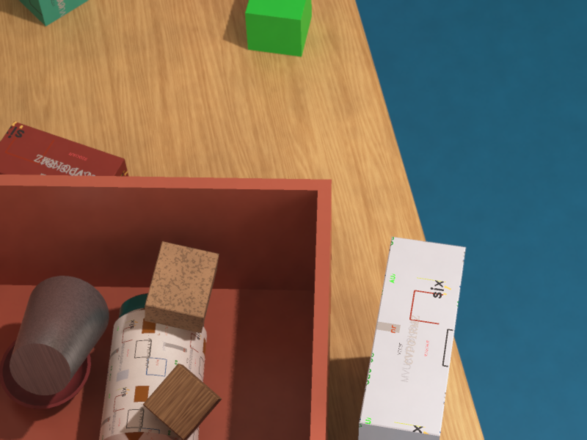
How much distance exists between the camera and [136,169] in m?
1.300

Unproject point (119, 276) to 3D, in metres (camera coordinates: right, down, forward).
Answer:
(-0.164, 0.054, 1.203)

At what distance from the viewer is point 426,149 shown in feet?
7.229

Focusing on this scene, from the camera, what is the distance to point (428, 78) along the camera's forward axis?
2.291 meters

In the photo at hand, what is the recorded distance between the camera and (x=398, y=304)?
3.187ft

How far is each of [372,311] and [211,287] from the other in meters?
0.178

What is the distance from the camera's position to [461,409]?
1.143 metres

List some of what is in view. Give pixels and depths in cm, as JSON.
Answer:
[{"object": "box", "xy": [181, 287], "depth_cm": 108.2}, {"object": "cup", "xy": [57, 334], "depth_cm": 106.4}]

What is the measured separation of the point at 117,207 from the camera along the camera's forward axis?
3.624 ft

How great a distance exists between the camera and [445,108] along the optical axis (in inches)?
88.64

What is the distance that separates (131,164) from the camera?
1.303m

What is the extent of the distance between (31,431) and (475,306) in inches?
40.72

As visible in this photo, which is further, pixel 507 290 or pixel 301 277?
pixel 507 290

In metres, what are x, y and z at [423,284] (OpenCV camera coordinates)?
(0.100, 0.050, 0.980)

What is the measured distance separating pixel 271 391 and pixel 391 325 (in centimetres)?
22.7

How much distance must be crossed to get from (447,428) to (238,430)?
18.6 centimetres

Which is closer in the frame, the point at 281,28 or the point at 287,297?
the point at 287,297

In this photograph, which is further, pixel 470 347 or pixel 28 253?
pixel 470 347
